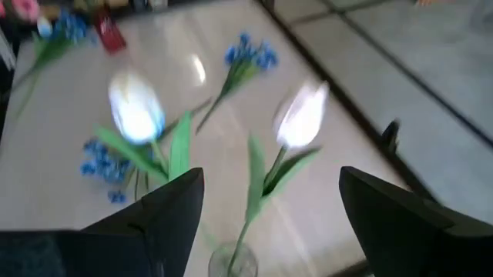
The alignment correction needed for the white tulip at <300, 111> in the gripper's frame is 25 mm to the right and 14 mm up.
From the end effector fingertips to the stem at <232, 261> it is 336 mm.
Along the tool axis, the white tulip at <300, 111> sits beyond the tool tip by 63 mm.
